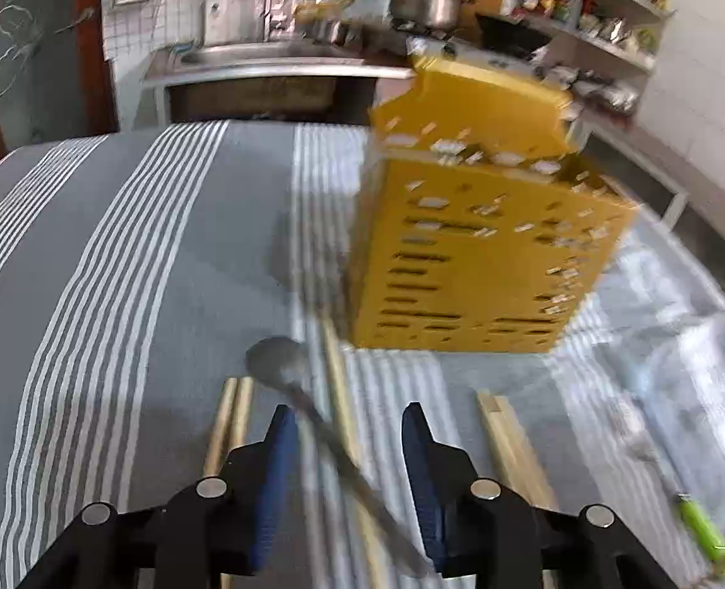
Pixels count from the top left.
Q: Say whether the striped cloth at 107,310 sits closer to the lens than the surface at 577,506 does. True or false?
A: false
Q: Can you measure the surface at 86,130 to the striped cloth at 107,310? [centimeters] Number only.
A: 142.1
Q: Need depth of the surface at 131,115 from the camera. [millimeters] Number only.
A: 1174
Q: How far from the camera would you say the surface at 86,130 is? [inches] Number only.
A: 44.2
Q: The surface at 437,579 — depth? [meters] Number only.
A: 0.142
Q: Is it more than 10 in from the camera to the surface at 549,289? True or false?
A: false
